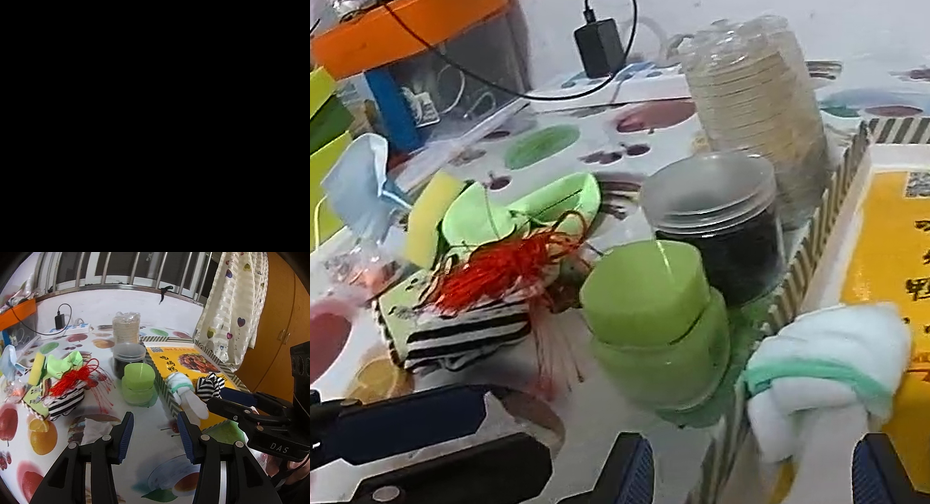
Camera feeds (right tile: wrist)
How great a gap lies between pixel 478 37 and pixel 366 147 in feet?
1.133

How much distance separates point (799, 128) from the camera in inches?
12.03

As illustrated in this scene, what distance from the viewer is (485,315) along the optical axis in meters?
0.305

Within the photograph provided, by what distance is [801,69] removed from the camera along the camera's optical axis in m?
0.303

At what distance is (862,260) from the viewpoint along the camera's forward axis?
0.913 feet

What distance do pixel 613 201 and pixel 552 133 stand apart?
229 millimetres

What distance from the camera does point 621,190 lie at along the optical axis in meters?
0.438

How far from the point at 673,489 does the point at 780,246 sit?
141mm

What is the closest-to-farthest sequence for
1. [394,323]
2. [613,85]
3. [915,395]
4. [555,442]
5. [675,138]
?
[915,395] → [555,442] → [394,323] → [675,138] → [613,85]

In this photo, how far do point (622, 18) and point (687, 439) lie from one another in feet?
2.088

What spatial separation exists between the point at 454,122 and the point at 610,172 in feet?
1.314

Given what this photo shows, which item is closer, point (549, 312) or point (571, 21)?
point (549, 312)

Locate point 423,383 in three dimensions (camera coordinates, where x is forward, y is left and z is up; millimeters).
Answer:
(317, 121, -75)

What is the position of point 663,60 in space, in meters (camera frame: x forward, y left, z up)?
(0.641, -0.045, 0.228)

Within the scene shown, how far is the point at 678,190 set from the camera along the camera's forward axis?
0.284m

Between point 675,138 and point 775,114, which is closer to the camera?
point 775,114

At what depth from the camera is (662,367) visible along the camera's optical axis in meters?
0.221

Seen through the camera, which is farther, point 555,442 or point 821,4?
point 821,4

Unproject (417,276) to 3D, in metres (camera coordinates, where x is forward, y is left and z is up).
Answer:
(0.419, 0.160, -0.015)

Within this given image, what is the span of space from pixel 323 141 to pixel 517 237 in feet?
1.343

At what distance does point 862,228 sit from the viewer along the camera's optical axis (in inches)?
11.88

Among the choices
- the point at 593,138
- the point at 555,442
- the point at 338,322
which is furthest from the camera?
the point at 593,138

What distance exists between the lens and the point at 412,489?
124 millimetres
